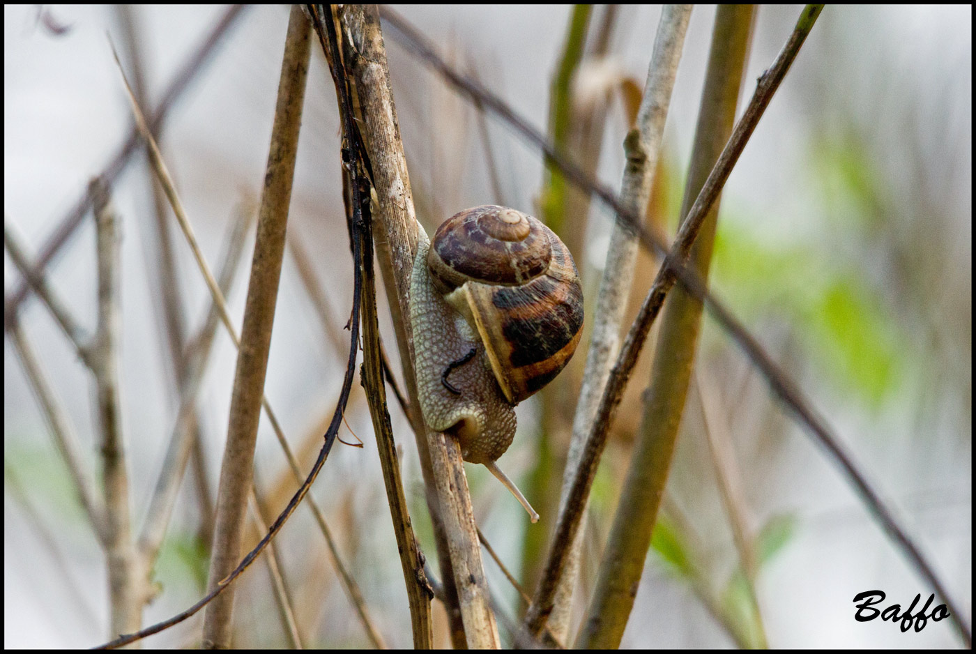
Query: How far is it from the beige plant stem at (670, 351) over to the pale dried stem at (256, 329)?
Result: 0.081 metres
Query: What is the distance between the dark thin branch at (683, 273) and the surface at (275, 226), measured point to point?
Result: 0.071 metres
Query: Say which is nearer to the lens: the dark thin branch at (683, 273) or the beige plant stem at (670, 351).
Result: the dark thin branch
Query: For this image, determine the depth of the surface at (120, 544).
Result: 0.266 metres
